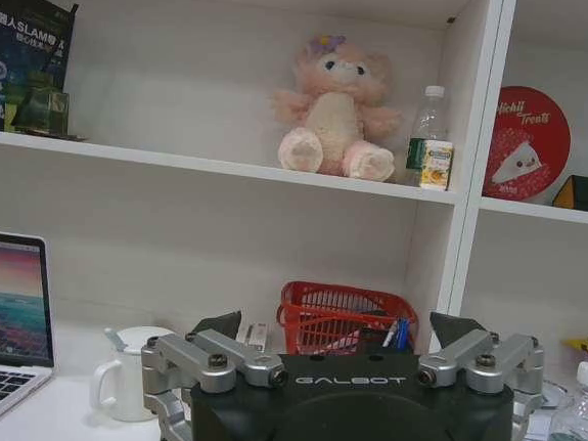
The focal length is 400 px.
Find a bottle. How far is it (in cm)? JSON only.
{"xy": [574, 438], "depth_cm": 43.0}
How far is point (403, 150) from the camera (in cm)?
82.7
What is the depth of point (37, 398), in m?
0.53
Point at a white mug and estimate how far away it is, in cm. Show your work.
Location: (128, 385)
Edge pixels: (118, 420), (136, 326)
Size in pixels = sqrt((136 - 118)**2 + (420 - 326)**2) = 96 px
True size ~ 12.2 cm
Distance from the camera = focal length * true size / size in pixels = 400 * 12.2 / 96 = 50.8 cm
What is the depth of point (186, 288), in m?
0.89
